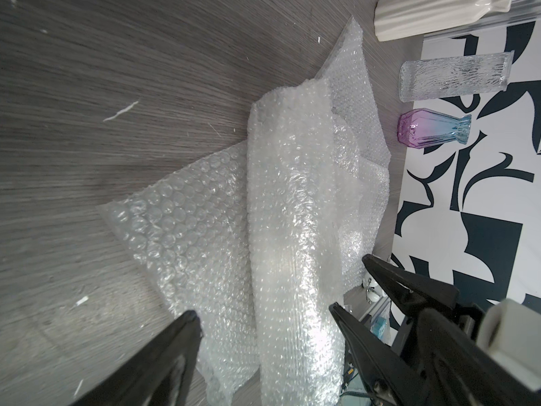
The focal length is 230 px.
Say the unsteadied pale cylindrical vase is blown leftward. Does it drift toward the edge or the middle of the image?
The middle.

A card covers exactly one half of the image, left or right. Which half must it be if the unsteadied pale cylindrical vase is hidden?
Right.

